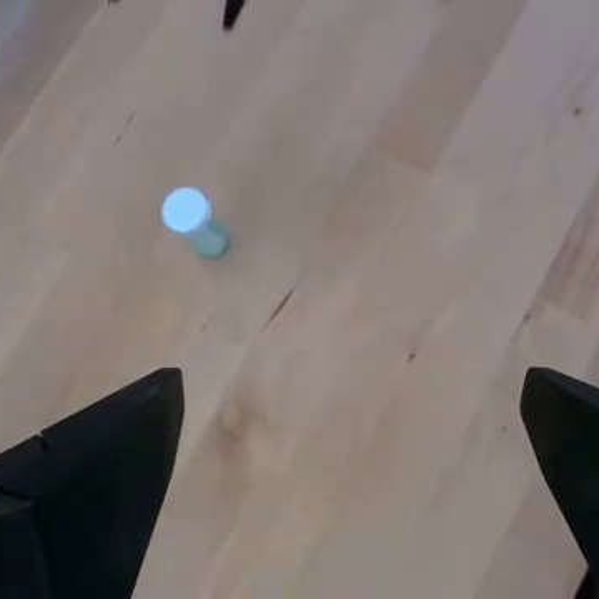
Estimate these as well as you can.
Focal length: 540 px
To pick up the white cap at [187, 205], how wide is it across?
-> 2.8 centimeters
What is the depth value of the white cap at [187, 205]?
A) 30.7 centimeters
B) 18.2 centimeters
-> A
